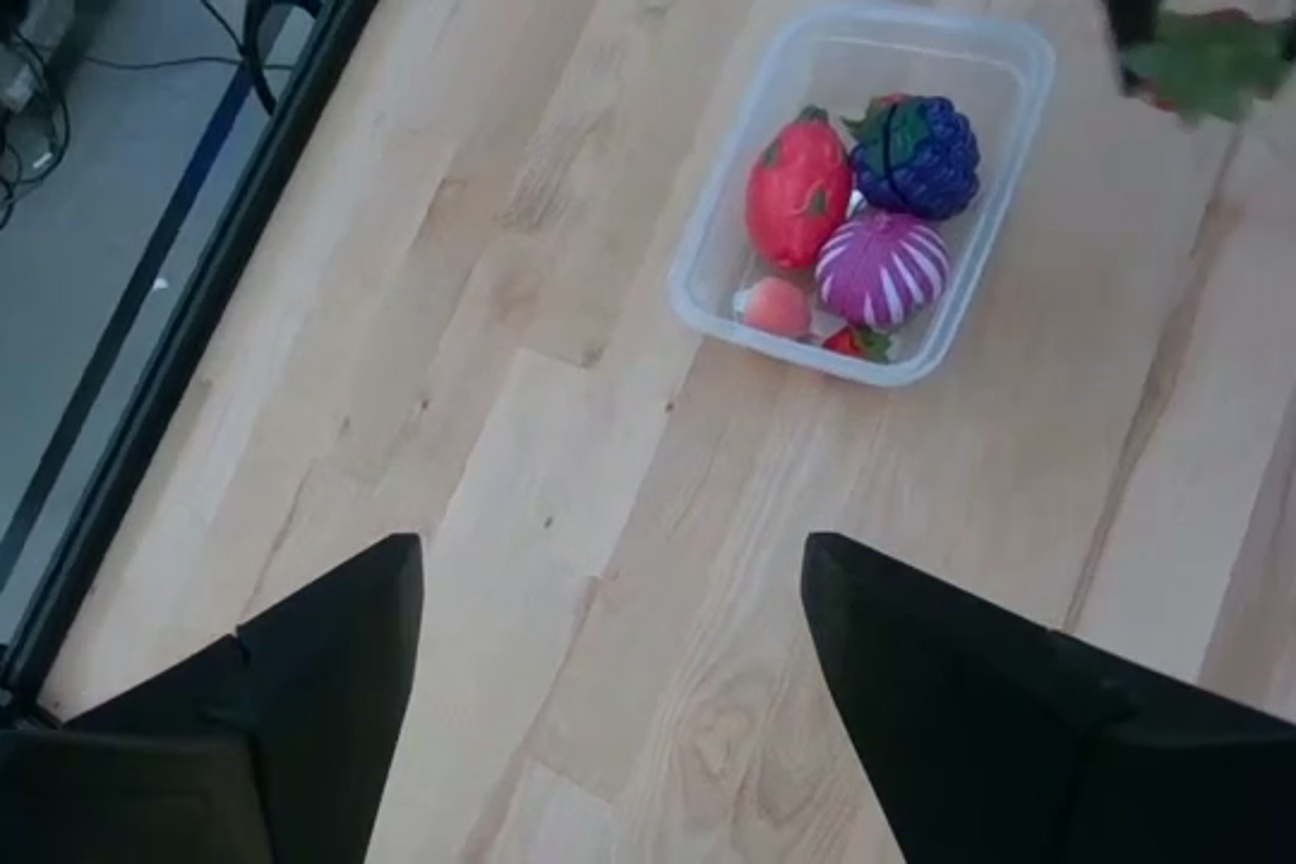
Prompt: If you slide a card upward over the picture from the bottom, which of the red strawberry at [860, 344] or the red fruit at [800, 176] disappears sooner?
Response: the red strawberry

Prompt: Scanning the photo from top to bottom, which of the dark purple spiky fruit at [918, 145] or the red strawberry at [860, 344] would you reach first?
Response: the dark purple spiky fruit

